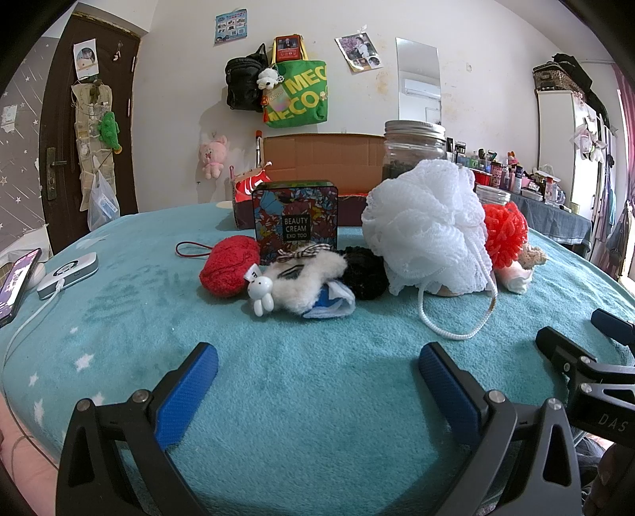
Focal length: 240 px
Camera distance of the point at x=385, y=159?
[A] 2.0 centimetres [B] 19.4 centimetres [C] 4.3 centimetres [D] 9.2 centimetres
B
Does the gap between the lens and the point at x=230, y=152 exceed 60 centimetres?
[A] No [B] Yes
B
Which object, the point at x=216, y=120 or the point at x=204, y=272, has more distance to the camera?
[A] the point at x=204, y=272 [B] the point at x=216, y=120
B
